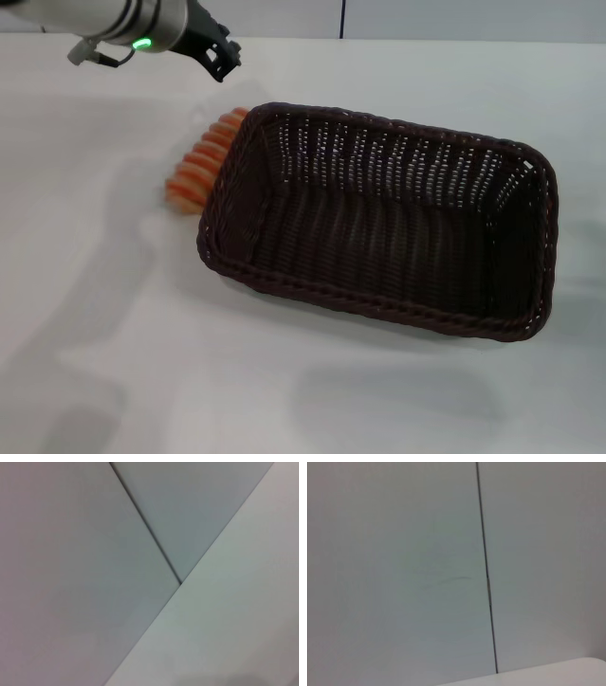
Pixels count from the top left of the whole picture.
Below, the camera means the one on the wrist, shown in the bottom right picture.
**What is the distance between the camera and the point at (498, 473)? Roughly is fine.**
438 mm

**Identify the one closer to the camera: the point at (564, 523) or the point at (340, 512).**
the point at (340, 512)

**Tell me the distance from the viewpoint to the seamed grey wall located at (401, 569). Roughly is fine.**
430 mm

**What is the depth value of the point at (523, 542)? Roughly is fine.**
463 mm

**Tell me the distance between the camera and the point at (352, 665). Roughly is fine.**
434 mm

